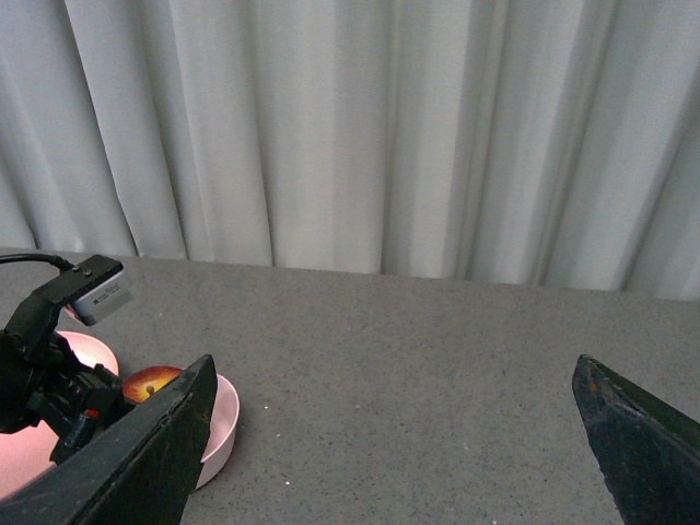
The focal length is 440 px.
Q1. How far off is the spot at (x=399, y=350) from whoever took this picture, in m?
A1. Depth: 0.539 metres.

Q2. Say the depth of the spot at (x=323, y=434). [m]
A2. It's about 0.433 metres away.

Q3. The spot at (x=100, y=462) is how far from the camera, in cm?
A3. Close to 6.6 centimetres.

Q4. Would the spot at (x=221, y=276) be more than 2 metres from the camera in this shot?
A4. no

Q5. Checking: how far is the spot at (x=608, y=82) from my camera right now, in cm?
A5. It's about 56.5 centimetres away.

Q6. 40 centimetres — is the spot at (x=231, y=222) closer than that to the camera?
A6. no

